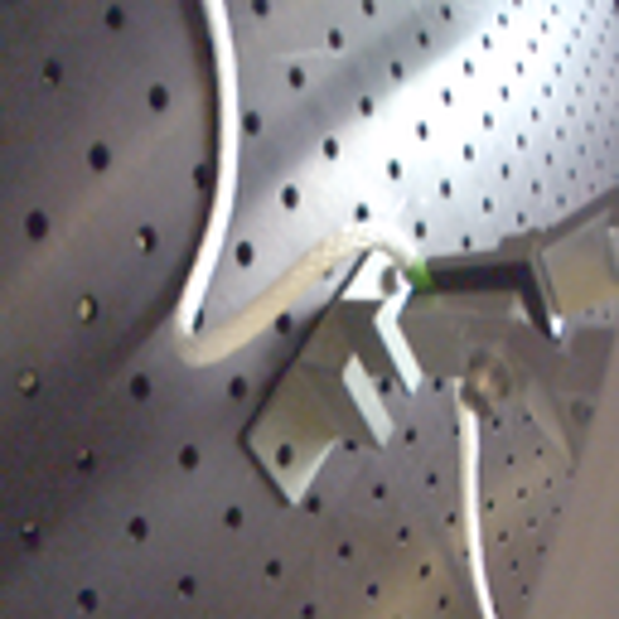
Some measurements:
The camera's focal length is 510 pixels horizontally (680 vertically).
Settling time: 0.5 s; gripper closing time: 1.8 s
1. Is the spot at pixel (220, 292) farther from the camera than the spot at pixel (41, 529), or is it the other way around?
spot at pixel (220, 292)
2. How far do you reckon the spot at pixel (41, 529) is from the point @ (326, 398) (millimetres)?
101
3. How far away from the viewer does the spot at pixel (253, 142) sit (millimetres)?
171
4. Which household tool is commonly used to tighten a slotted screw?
A flathead screwdriver
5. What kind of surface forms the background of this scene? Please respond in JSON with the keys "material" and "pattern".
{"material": "grey metal", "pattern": "regular rows of small round holes"}
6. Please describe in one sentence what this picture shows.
The picture shows a bent silver metal bracket and pale cords in front of a grey metal surface covered with rows of small holes.
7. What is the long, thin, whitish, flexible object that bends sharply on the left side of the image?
A cord or cable
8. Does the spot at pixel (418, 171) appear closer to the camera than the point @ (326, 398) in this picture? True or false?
false
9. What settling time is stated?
The stated settling time is 0.5 s.
